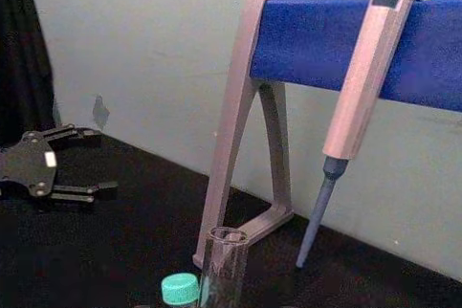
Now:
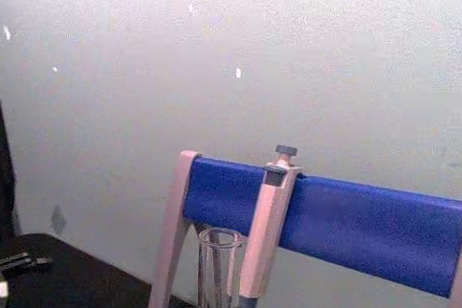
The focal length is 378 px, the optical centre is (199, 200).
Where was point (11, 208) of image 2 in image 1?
[51, 103]
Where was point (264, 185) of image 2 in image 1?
[371, 7]
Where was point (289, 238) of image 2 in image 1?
[394, 85]
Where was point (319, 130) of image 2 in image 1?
out of view
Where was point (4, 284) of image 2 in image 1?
[51, 154]
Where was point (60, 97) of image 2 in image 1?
out of view
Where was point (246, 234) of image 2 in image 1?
[333, 88]
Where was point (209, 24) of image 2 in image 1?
out of view
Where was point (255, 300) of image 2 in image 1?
[346, 162]
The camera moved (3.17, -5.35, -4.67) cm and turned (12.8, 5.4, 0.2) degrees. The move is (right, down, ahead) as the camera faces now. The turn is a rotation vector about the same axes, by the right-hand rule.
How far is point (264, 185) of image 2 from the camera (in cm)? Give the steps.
In image 1: (371, 7)
Lens distortion: small
With the camera's turn undone = (371, 7) rotated by (-12.8, -5.4, -0.2) degrees = (317, 108)
Disparity in y = 108 - 185 = -77 px
Pixels from centre = 108 - 200 = -92 px
Depth = (focal length × move down - pixels from centre × move ahead) / disparity = (378 × (-5.35) - (-92) × (-4.67)) / (-77) = (-2022.3 - 429.64) / (-77) = -2451.94 / (-77) = 31.8 cm
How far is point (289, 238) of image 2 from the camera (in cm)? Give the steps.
In image 1: (394, 85)
Lens distortion: small
With the camera's turn undone = (394, 85) rotated by (-12.8, -5.4, -0.2) degrees = (344, 175)
Disparity in y = 175 - 238 = -63 px
Pixels from centre = 175 - 200 = -25 px
Depth = (focal length × move down - pixels from centre × move ahead) / disparity = (378 × (-5.35) - (-25) × (-4.67)) / (-63) = (-2022.3 - 116.75) / (-63) = -2139.05 / (-63) = 34.0 cm
